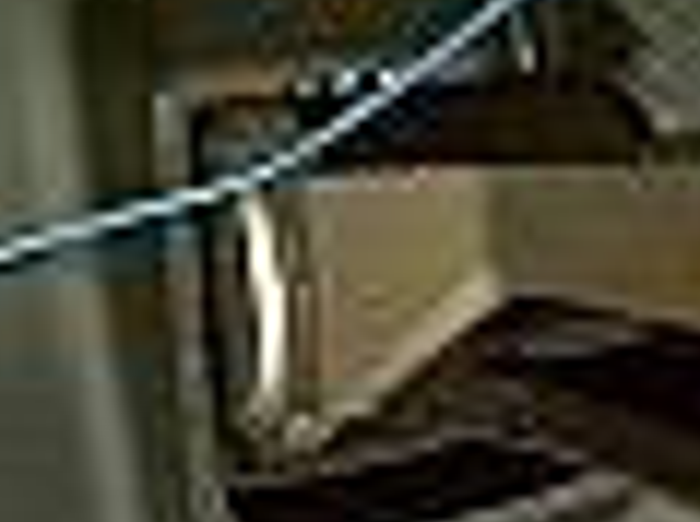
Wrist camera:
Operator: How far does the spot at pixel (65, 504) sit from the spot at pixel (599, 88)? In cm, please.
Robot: Approximately 24.7 cm
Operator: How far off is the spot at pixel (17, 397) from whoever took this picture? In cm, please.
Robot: Approximately 39.1 cm
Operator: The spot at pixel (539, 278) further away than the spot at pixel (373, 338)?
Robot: No
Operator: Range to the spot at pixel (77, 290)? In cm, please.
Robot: Approximately 39.2 cm
